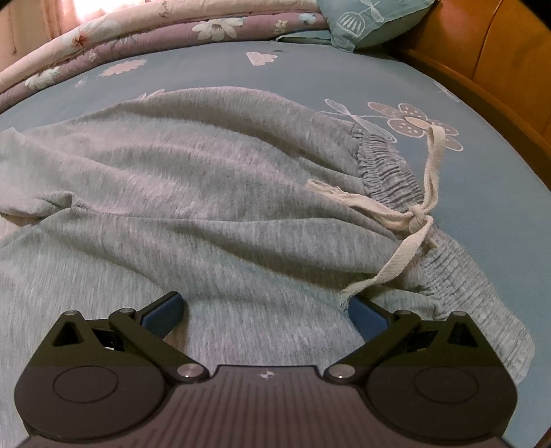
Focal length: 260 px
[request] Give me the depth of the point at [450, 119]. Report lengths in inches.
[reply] Maybe 13.8 inches.
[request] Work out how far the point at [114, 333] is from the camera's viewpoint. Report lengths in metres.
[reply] About 0.074 metres from the camera.
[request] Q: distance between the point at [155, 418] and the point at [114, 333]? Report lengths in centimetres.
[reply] My estimate is 4.7 centimetres.
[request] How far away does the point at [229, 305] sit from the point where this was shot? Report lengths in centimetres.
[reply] The depth is 14.1 centimetres.
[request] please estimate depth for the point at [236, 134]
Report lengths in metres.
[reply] The camera is 0.236 metres from the point at [236, 134].
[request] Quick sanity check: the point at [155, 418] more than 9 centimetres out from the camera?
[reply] no
